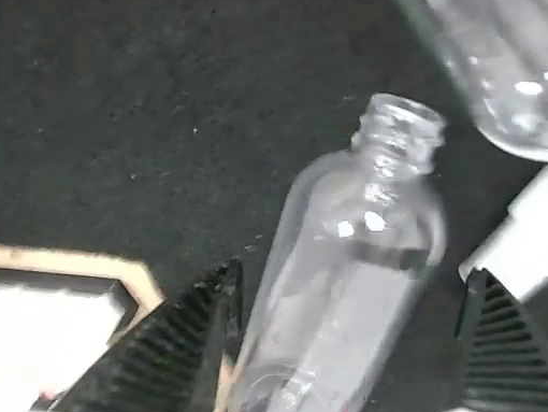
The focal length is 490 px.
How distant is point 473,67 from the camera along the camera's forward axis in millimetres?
120

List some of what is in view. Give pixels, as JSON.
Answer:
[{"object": "uncapped bottle", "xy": [345, 320]}]

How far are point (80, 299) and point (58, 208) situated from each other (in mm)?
35

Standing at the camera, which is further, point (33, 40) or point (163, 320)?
point (33, 40)

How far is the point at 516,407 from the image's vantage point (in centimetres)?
8.1

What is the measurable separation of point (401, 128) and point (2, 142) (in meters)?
0.122

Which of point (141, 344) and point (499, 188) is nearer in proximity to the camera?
point (141, 344)

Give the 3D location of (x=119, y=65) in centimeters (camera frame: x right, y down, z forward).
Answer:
(-4.3, -3.9, 13.7)

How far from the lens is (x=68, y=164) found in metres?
0.157

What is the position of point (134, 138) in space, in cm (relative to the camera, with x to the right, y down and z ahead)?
(-4.2, -2.0, 14.8)

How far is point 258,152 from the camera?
5.62 inches

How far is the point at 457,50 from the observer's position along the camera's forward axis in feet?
0.389

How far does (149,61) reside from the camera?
0.442 feet

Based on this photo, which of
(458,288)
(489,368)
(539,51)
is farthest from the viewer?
(458,288)

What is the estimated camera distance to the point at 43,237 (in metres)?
0.173

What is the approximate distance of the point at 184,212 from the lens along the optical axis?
15.9cm

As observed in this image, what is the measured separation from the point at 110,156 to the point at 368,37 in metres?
0.085
